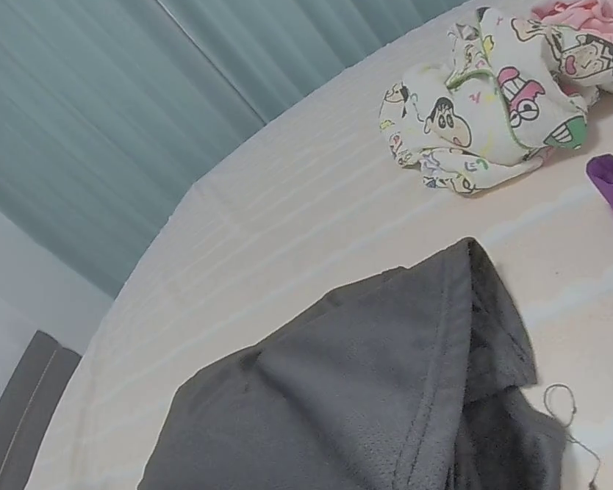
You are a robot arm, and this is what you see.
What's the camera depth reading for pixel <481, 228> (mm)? 249mm
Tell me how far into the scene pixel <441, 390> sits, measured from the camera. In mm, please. 131mm
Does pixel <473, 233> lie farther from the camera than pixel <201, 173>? no
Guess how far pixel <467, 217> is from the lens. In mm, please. 270mm
